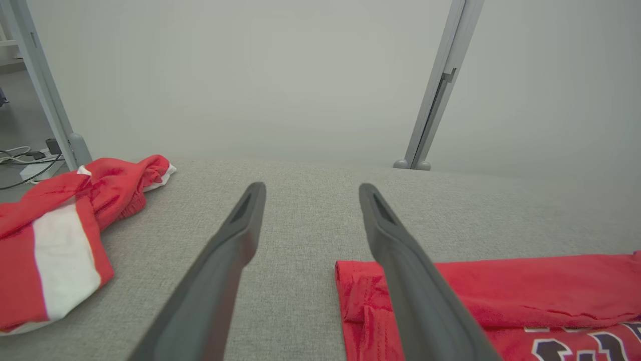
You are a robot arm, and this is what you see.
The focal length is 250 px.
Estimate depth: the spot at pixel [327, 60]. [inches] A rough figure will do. 23 inches
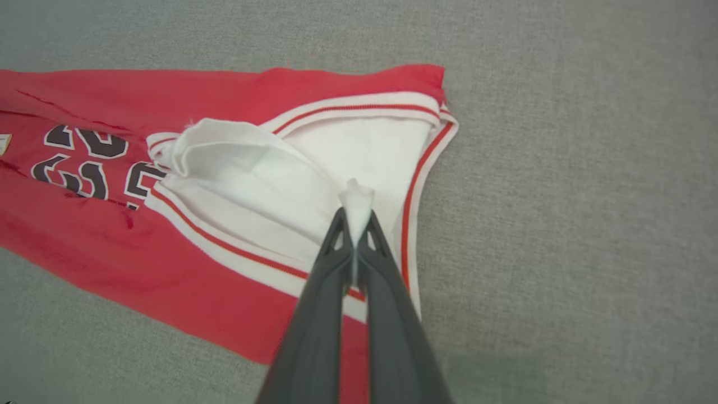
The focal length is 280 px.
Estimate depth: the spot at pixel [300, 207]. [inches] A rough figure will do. 5 inches
